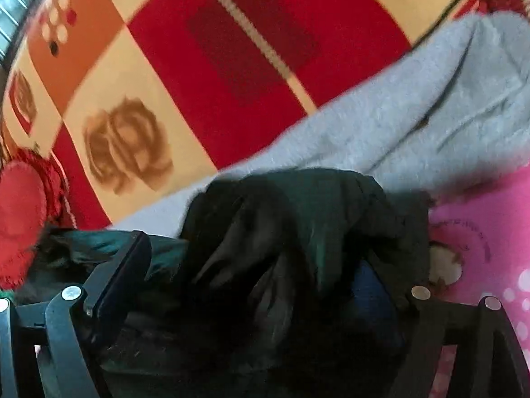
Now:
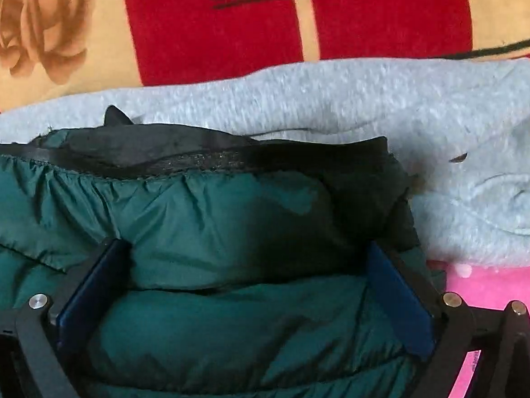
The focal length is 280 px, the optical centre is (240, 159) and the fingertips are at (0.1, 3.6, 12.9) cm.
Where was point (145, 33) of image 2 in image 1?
[207, 137]
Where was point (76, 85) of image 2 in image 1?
[172, 186]
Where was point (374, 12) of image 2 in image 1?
[335, 63]
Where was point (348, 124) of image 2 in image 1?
[340, 143]
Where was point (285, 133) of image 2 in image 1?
[307, 165]
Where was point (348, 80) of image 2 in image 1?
[333, 116]
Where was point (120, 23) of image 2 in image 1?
[188, 136]
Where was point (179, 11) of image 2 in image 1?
[220, 116]
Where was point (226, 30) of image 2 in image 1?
[253, 118]
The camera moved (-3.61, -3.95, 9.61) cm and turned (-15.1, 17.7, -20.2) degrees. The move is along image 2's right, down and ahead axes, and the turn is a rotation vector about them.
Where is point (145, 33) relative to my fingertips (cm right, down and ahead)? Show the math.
Match in image 1: (207, 137)
Lens distortion: too large to triangulate
Estimated depth ≈ 20.0 cm
Right of the camera ≈ -7.6 cm
Down from the camera ≈ -10.1 cm
Offset = (right, down, depth) − fingertips = (-7.6, -10.1, 20.0) − (0.1, 3.6, 12.9) = (-7.7, -13.7, 7.1) cm
Would closing now pinch that exact spot? no
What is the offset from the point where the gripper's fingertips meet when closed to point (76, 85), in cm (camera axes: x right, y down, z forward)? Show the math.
Match in image 1: (172, 186)
Lens distortion: too large to triangulate
Estimated depth ≈ 23.2 cm
Right of the camera ≈ -16.0 cm
Down from the camera ≈ -7.1 cm
Offset = (right, down, depth) − fingertips = (-16.0, -7.1, 23.2) − (0.1, 3.6, 12.9) = (-16.1, -10.7, 10.3) cm
Would closing now pinch that exact spot? no
